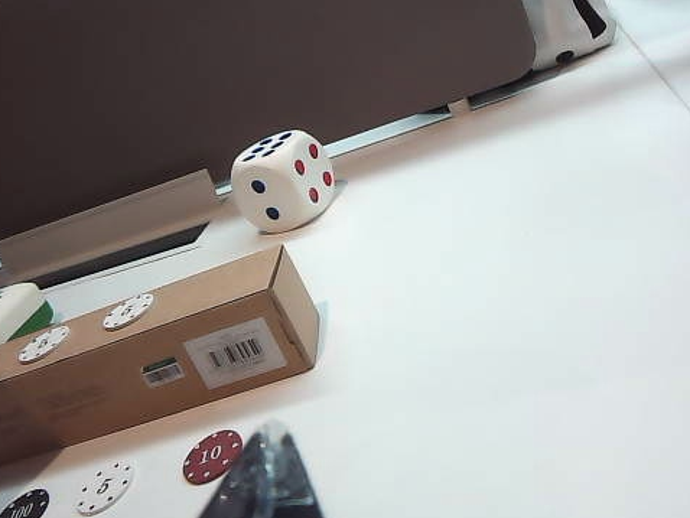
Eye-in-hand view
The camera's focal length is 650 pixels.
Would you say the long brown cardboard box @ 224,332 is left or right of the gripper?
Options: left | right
left
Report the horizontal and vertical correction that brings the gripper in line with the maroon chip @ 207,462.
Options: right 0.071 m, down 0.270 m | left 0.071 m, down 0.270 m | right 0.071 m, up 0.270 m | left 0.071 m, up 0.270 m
left 0.071 m, down 0.270 m
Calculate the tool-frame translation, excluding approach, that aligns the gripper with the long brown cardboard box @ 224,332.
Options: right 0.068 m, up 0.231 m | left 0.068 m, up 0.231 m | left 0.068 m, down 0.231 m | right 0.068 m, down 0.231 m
left 0.068 m, down 0.231 m
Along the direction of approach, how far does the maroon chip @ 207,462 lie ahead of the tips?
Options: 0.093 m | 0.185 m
0.185 m
